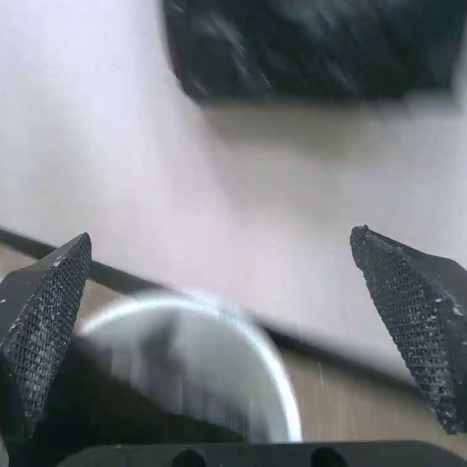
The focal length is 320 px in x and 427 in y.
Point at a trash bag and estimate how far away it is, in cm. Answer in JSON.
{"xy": [236, 49], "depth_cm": 40.3}
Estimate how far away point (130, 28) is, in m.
0.54
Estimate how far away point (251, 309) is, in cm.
66.1
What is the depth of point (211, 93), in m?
0.43
